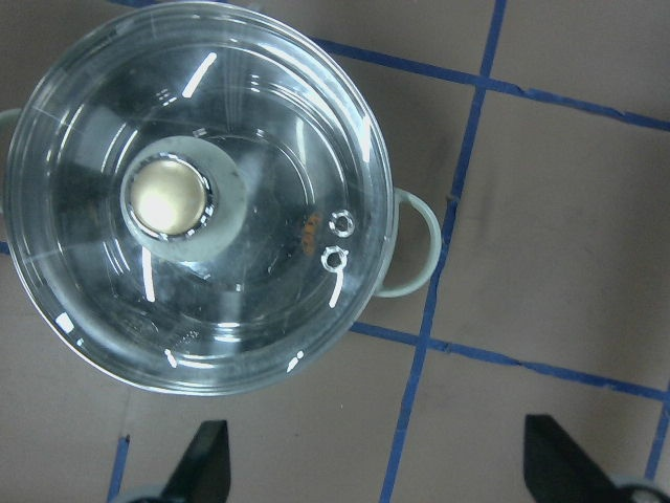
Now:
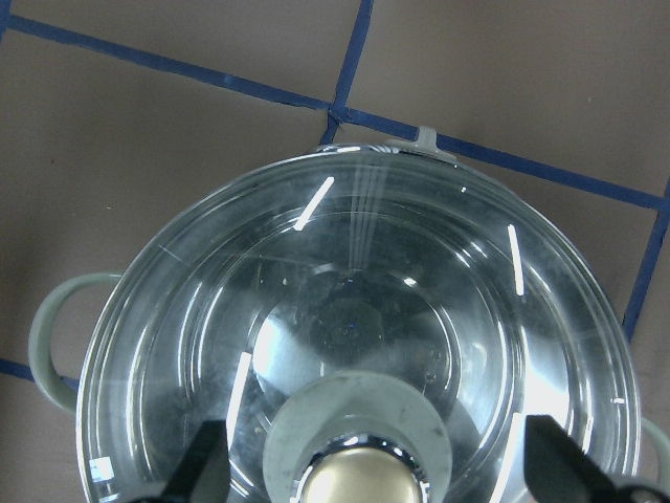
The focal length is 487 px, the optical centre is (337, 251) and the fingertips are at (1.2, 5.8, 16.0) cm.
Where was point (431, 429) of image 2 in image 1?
[230, 172]
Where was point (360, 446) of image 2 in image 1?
[172, 160]
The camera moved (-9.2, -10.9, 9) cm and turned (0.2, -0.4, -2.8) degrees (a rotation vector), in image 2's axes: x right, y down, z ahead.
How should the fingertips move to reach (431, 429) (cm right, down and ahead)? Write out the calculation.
Same point in image 1: (230, 172)
Lens distortion: small
Corrected for the turn = (230, 172) rotated by (-0.2, 0.4, 2.8) degrees = (238, 169)
Disparity in y = 169 − 429 = -260 px
Pixels from centre = 169 − 251 = -82 px
Depth = (focal length × move down − pixels from centre × move ahead) / disparity = (487 × (-10.9) − (-82) × 9) / (-260) = (-5308.3 − (-738)) / (-260) = -4570.3 / (-260) = 17.6 cm
Right of the camera = (x − centre x) × depth / focal length = (431 − 337) × 17.6 / 487 = 3.4 cm
Down from the camera = (y − centre y) × depth / focal length = (429 − 251) × 17.6 / 487 = 6.4 cm
From the fingertips = (right, down, depth) − fingertips = (3.4, 6.4, 17.6) − (1.2, 5.8, 16.0) = (2.2, 0.6, 1.6) cm
Is that point where the fingertips would close? no
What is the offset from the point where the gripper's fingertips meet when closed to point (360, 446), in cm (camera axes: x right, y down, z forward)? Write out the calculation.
Same point in image 1: (172, 160)
Lens distortion: small
Corrected for the turn = (172, 160) rotated by (-0.2, 0.4, 2.8) degrees = (180, 154)
Disparity in y = 154 − 446 = -292 px
Pixels from centre = 154 − 251 = -97 px
Depth = (focal length × move down − pixels from centre × move ahead) / disparity = (487 × (-10.9) − (-97) × 9) / (-292) = (-5308.3 − (-873)) / (-292) = -4435.3 / (-292) = 15.2 cm
Right of the camera = (x − centre x) × depth / focal length = (360 − 337) × 15.2 / 487 = 0.7 cm
Down from the camera = (y − centre y) × depth / focal length = (446 − 251) × 15.2 / 487 = 6.1 cm
From the fingertips = (right, down, depth) − fingertips = (0.7, 6.1, 15.2) − (1.2, 5.8, 16.0) = (-0.5, 0.3, -0.8) cm
Is that point where the fingertips would close? yes
